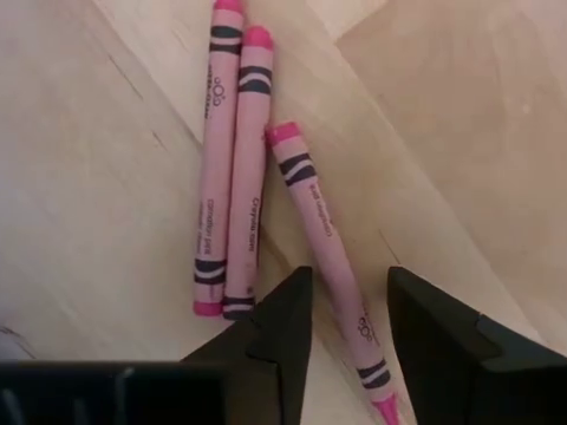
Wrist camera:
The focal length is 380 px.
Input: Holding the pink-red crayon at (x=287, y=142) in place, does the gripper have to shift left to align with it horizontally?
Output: yep
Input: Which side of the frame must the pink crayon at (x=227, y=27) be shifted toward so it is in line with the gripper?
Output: right
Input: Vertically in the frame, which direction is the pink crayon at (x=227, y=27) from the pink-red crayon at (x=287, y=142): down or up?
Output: up
